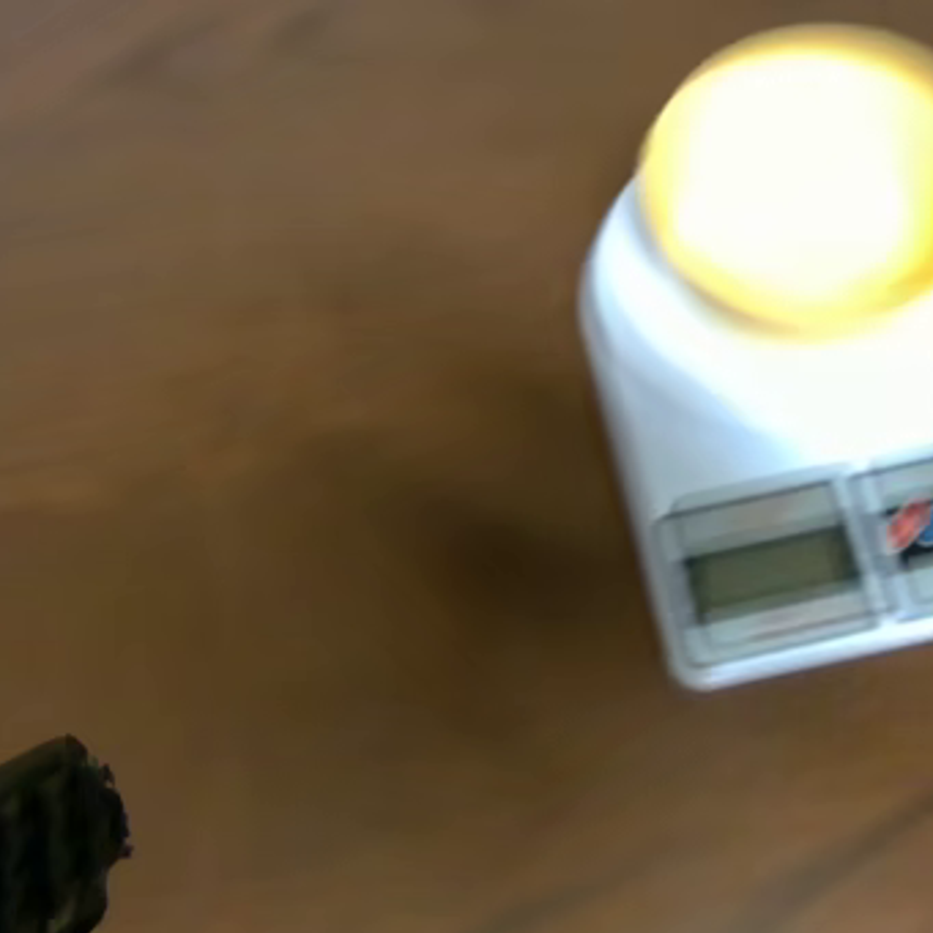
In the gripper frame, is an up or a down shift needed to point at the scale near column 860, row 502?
Down
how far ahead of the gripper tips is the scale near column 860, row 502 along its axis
About 0.215 metres
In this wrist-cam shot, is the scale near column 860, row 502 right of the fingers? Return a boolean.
True
